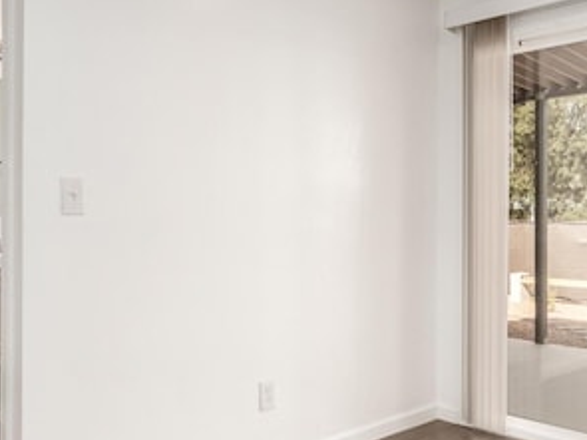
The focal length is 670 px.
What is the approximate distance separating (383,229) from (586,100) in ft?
4.00

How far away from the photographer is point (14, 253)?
2.30 meters

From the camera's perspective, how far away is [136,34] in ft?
8.37

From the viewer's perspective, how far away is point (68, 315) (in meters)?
2.38

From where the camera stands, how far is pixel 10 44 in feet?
7.56

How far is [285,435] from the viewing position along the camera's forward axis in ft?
10.3

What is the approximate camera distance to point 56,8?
232 centimetres

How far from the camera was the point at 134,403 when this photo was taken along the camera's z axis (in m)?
2.57

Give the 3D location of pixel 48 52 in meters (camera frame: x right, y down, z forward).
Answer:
(-0.85, -0.58, 2.30)

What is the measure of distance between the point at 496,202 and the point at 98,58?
2268 mm

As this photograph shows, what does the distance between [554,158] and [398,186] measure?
32.2 inches

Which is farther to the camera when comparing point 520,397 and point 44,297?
point 520,397

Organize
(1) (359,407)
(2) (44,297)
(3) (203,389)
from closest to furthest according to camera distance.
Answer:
(2) (44,297), (3) (203,389), (1) (359,407)

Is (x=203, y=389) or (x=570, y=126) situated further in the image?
(x=570, y=126)

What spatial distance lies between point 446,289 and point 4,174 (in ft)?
8.50

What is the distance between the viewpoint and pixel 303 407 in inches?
127

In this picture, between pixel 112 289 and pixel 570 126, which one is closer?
pixel 112 289

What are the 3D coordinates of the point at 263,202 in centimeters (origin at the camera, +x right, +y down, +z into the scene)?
(-14, -8, 305)

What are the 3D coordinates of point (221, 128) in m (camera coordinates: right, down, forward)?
(-0.31, -0.39, 2.87)

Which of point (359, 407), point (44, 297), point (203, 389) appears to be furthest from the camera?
point (359, 407)

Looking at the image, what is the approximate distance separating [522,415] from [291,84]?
7.20ft

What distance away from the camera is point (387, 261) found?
145 inches

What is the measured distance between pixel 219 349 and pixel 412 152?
168 centimetres
